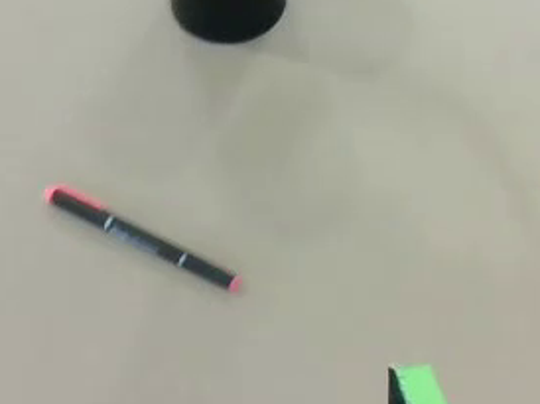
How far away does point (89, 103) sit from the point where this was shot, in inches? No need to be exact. 19in
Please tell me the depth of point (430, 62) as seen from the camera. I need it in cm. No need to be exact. 48cm
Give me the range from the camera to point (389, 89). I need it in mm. 470mm
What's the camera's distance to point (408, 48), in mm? 482mm
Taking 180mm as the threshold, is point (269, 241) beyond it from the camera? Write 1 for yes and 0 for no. 1
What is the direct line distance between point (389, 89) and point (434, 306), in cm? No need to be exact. 15cm
